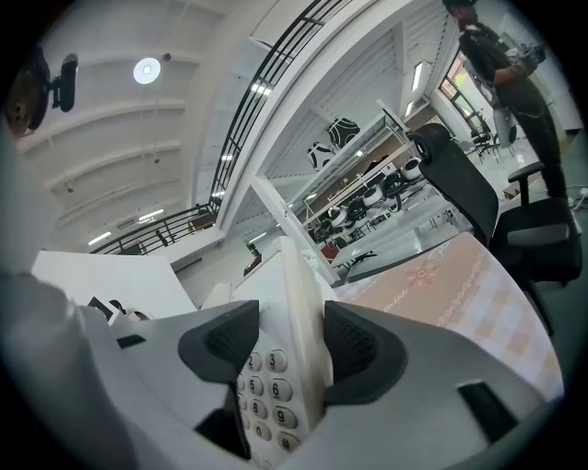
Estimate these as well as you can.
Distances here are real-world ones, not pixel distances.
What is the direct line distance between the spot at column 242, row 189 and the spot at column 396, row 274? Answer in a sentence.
Measured in 3D, the distance from the spot at column 242, row 189 to the spot at column 396, row 274 is 281cm.
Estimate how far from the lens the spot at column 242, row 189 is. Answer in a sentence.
The depth at the spot at column 242, row 189 is 262cm.
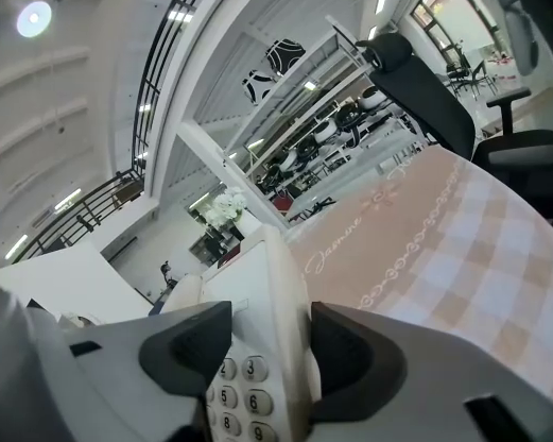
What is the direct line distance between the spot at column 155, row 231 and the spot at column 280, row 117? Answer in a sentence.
Measured in 3D, the distance from the spot at column 155, row 231 to the spot at column 280, row 117 is 598cm.
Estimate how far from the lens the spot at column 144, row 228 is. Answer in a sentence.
The depth at the spot at column 144, row 228 is 384cm.
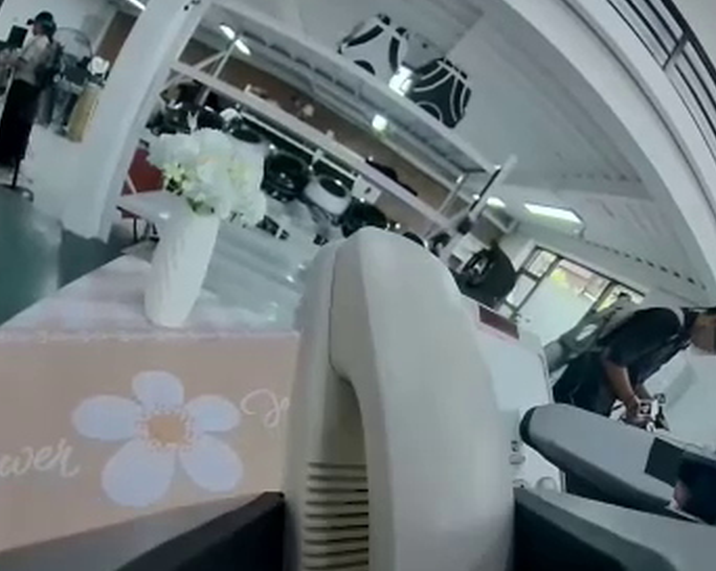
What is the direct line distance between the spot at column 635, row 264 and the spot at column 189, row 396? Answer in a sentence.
Measured in 3D, the distance from the spot at column 635, row 264 to the spot at column 189, row 396 is 507cm.
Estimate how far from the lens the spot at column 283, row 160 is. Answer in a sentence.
The depth at the spot at column 283, row 160 is 184cm.
